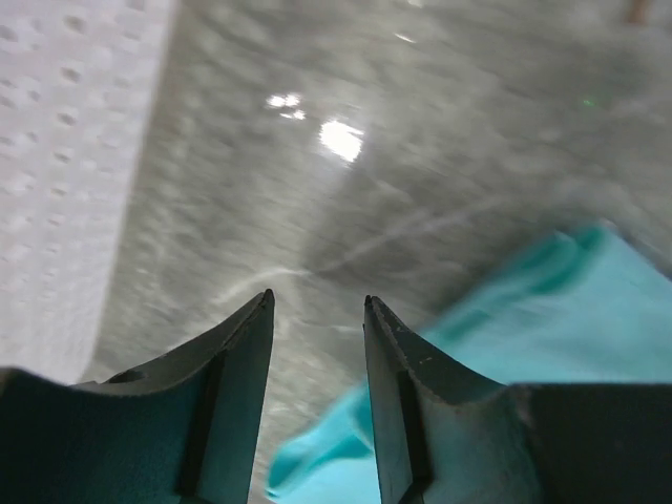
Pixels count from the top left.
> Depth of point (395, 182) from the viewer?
13.9 cm.
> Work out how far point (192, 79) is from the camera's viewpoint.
14.3 cm.
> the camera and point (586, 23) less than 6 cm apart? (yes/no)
No.
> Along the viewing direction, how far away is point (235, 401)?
9.3 cm.
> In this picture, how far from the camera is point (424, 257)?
14.9 cm.
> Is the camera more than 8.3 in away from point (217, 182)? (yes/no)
No.
